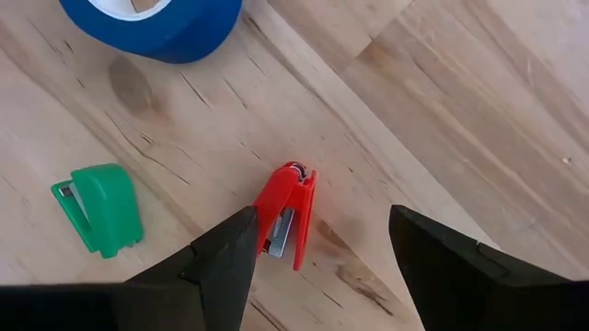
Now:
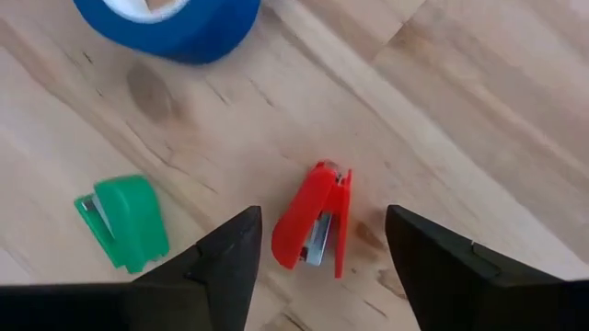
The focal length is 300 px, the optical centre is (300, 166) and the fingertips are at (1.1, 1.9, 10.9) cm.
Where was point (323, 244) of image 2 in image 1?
[284, 238]
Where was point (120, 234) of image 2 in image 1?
[95, 221]
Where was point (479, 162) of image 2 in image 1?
[433, 171]
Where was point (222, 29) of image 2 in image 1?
[203, 31]
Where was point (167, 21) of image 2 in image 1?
[149, 20]
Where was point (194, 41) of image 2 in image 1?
[176, 42]
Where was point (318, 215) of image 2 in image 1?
[281, 211]
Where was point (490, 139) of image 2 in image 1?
[443, 152]
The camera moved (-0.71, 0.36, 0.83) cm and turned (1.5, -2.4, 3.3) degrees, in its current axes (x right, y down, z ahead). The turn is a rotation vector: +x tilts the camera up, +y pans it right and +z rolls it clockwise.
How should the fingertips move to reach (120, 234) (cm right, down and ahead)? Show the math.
Same point in image 1: (95, 221)
Lens distortion: small
Without the rotation = (95, 221) rotated by (-1.5, 2.4, -3.3) degrees = (115, 239)
Disparity in x = 115 - 120 = -5 px, too small to triangulate
Depth by eye ≈ 11.7 cm
Right of the camera = (x - centre x) · depth / focal length = (120 - 300) · 11.7 / 300 = -7.0 cm
Down from the camera = (y - centre y) · depth / focal length = (234 - 166) · 11.7 / 300 = 2.7 cm
Offset = (right, down, depth) - fingertips = (-7.0, 2.7, 11.7) - (1.1, 1.9, 10.9) = (-8.1, 0.8, 0.8) cm
Between the fingers? no
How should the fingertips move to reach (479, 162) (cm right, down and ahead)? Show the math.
Same point in image 1: (433, 171)
Lens distortion: small
Without the rotation = (433, 171) rotated by (-1.5, 2.4, -3.3) degrees = (449, 171)
Disparity in x = 449 - 479 = -30 px
Pixels from centre = 449 - 300 = 149 px
Depth = (focal length · move right - pixels from centre · move ahead) / disparity = (300 · (-0.71) - 149 · 0.83) / (-30) = (-213 - 123.67) / (-30) = -336.67 / (-30) = 11.2 cm
Right of the camera = (x - centre x) · depth / focal length = (479 - 300) · 11.2 / 300 = 6.7 cm
Down from the camera = (y - centre y) · depth / focal length = (162 - 166) · 11.2 / 300 = -0.1 cm
Offset = (right, down, depth) - fingertips = (6.7, -0.1, 11.2) - (1.1, 1.9, 10.9) = (5.6, -2.0, 0.3) cm
Between the fingers? no
